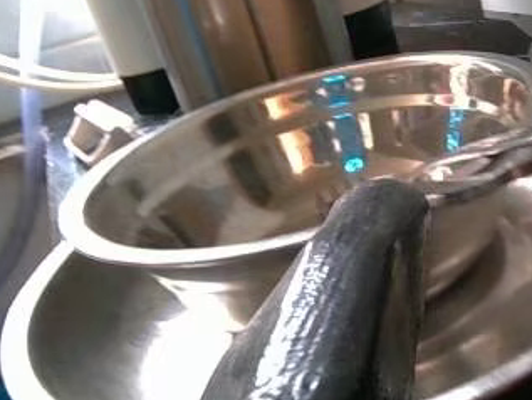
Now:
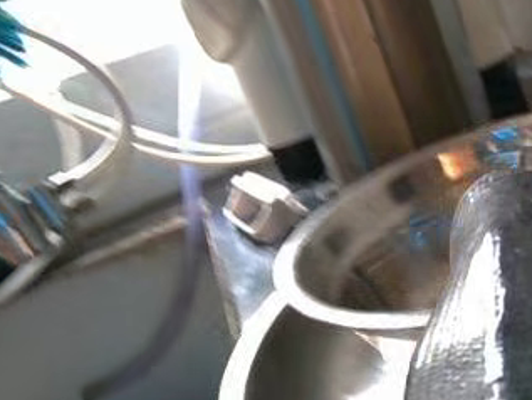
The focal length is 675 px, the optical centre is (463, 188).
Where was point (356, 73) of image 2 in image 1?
[210, 2]
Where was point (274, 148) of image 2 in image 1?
[125, 77]
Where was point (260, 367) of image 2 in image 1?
[62, 288]
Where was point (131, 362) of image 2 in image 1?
out of view
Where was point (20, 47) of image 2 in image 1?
out of view
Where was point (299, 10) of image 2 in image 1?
out of view
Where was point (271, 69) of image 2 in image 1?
out of view
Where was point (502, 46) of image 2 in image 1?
out of view
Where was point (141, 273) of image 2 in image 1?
out of view
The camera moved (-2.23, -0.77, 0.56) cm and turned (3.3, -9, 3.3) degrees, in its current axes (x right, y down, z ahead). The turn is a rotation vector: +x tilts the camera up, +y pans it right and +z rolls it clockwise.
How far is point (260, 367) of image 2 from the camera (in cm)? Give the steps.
Same point in image 1: (62, 288)
Lens distortion: small
Corrected for the turn = (62, 288) rotated by (-3.3, 9, -3.3) degrees = (198, 338)
Shift in x = 198 − 260 = -62 px
Pixels from centre = 198 − 463 = -265 px
Depth = (focal length × move right − pixels from centre × move ahead) / shift = (675 × (-2.23) − (-265) × 0.56) / (-62) = (-1505.25 − (-148.4)) / (-62) = -1356.85 / (-62) = 21.9 cm
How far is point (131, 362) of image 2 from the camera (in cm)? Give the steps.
Same point in image 1: out of view, so can't triangulate
Estimated depth ≈ 52.9 cm
